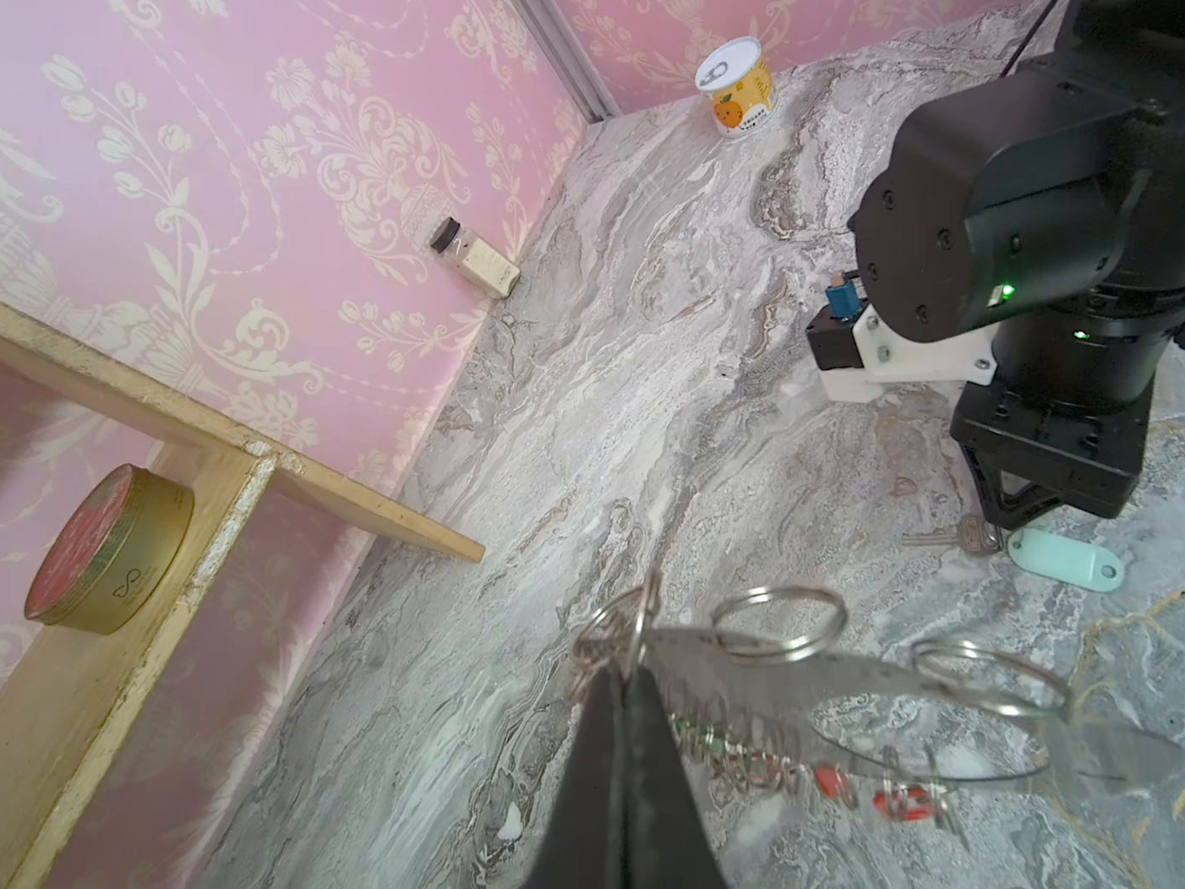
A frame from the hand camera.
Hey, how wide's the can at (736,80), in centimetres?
6.7 centimetres
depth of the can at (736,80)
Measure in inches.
23.4 inches
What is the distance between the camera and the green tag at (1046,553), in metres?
0.307 metres
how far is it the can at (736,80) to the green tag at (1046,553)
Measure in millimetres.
487 millimetres
